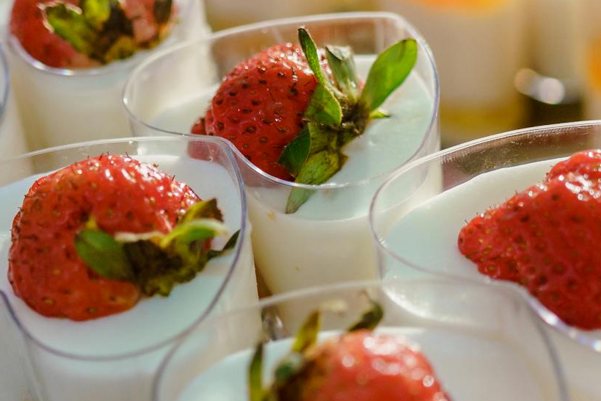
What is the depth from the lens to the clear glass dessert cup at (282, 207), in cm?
31.4
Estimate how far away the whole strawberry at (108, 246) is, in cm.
27.8
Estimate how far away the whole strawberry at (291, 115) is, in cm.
30.5
